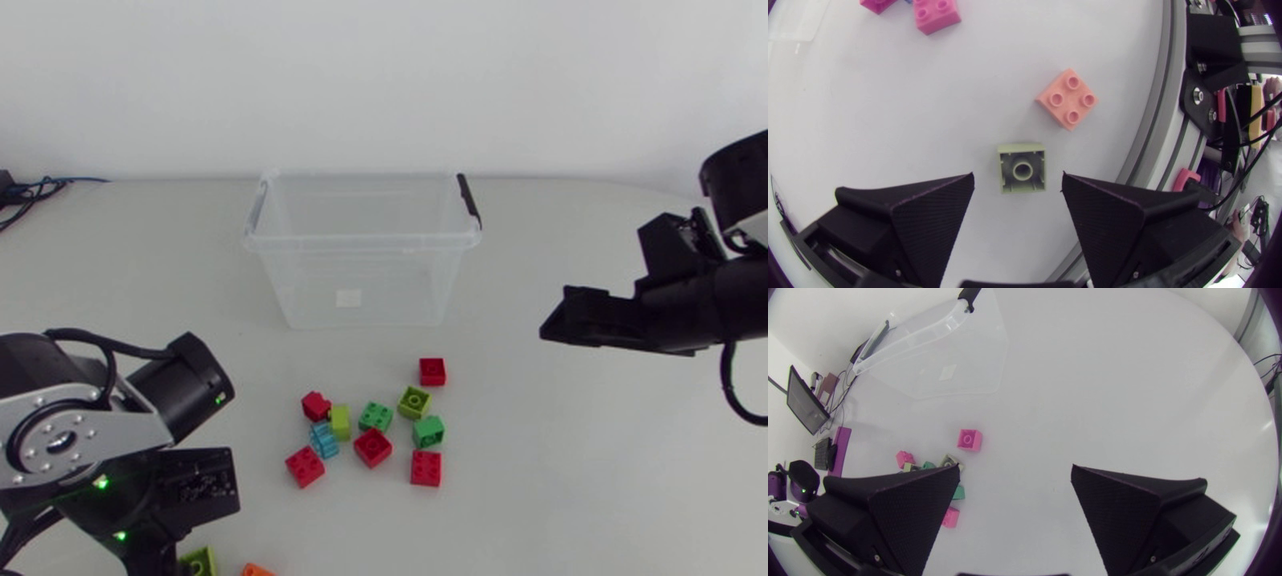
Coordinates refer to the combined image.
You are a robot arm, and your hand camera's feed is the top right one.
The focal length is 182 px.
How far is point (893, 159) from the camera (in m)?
0.13
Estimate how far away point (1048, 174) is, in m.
0.14
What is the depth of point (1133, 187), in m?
0.06
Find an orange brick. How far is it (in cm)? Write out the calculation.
Location: (1066, 97)
Opposite edges: (1052, 82), (1086, 116)
Size in pixels = √((1086 - 1052)² + (116 - 82)²) = 48 px
Real size ≈ 3.2 cm
Depth = focal length · real size / size in pixels = 182 · 3.2 / 48 = 12.1 cm
